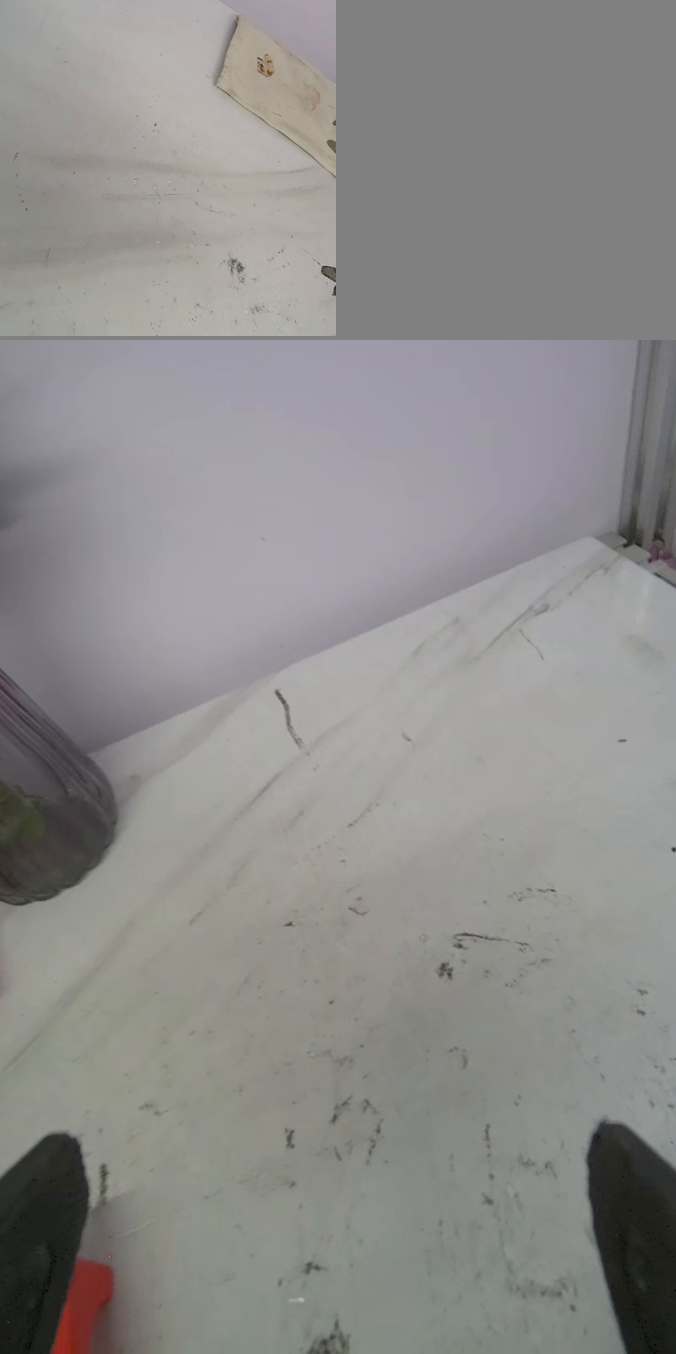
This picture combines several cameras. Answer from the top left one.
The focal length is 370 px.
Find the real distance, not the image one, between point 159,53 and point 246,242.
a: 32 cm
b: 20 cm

b

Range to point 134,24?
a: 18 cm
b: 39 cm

b

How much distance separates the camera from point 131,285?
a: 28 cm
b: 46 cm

a

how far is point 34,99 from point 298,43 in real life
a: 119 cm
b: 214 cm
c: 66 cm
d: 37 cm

d

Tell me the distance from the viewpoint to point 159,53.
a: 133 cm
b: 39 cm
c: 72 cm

b

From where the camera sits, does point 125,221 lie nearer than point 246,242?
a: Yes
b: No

a

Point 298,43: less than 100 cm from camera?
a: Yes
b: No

a

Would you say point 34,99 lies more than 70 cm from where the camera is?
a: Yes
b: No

b

